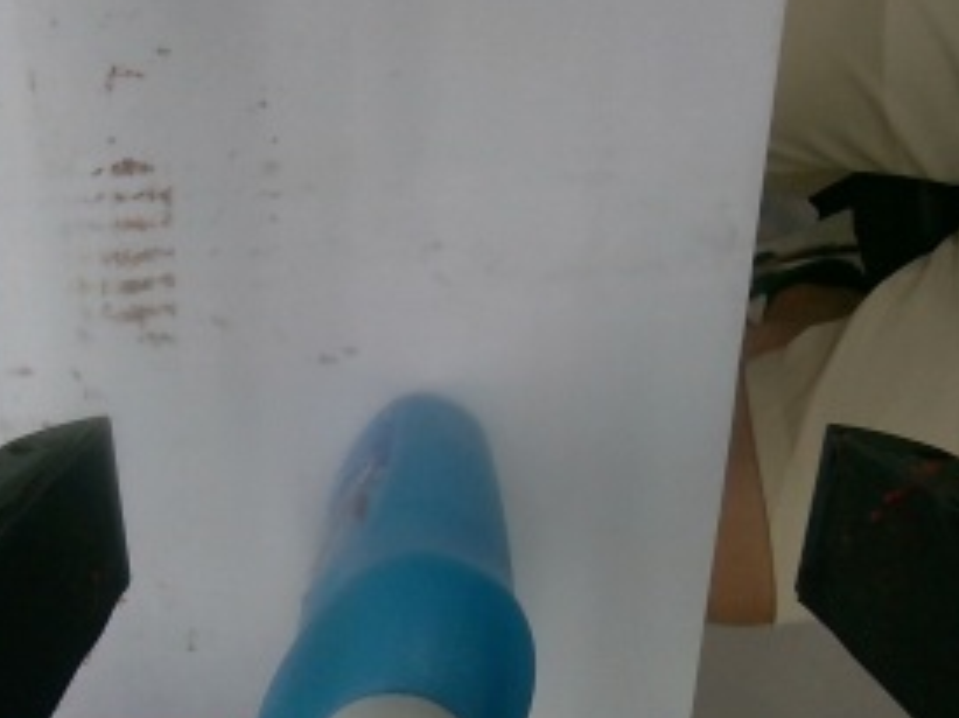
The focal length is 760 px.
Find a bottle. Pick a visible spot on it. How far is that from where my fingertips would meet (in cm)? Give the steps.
Where the fingertips would meet: pixel (446, 451), depth ≈ 11.4 cm
Bottle: pixel (393, 712), depth ≈ 12.6 cm
Forward = object depth - fingertip depth = 12.6 - 11.4 = 1.2 cm
Right of the fingertips ≈ -0.8 cm
Down from the fingertips ≈ 4.4 cm
Distance = sqrt(forward^2 + right^2 + down^2) = sqrt(1.2^2 + (-0.8)^2 + 4.4^2) = 4.6 cm
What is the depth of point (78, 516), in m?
0.086
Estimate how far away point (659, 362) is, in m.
0.287
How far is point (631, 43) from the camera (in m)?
0.262
